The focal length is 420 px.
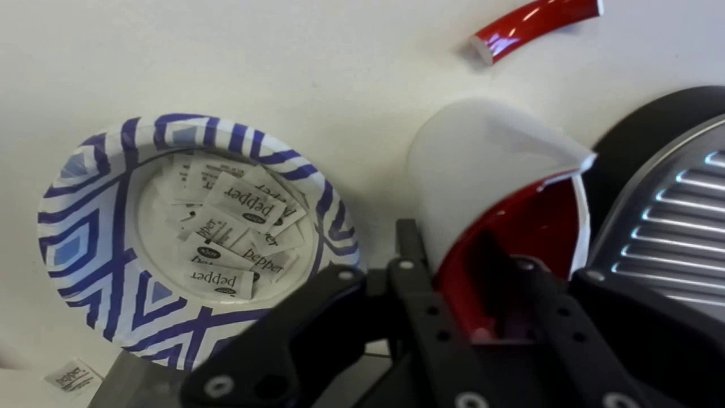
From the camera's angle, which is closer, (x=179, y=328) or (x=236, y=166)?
(x=236, y=166)

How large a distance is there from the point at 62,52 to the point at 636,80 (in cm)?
27.4

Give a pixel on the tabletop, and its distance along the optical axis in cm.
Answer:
(363, 62), 19.7 cm

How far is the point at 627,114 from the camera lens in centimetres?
21.5

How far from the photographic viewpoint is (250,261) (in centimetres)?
24.1

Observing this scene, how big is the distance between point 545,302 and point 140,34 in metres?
0.196

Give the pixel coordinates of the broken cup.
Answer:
(469, 149)

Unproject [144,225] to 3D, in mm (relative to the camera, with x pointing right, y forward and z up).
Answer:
(-119, 225, -11)

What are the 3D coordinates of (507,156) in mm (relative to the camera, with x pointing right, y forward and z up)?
(48, 139, 16)

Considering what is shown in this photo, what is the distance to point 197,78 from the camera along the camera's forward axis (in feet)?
0.647

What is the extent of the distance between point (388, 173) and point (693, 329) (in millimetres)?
151

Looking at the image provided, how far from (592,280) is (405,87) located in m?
0.125

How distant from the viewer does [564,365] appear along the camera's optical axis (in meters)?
0.078

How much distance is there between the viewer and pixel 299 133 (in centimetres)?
21.2

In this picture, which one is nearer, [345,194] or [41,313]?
[345,194]

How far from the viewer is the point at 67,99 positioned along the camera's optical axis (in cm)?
19.9

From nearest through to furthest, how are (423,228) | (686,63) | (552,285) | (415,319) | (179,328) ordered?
(415,319)
(552,285)
(423,228)
(686,63)
(179,328)

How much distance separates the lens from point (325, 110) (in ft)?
0.681

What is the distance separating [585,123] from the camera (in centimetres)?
21.7
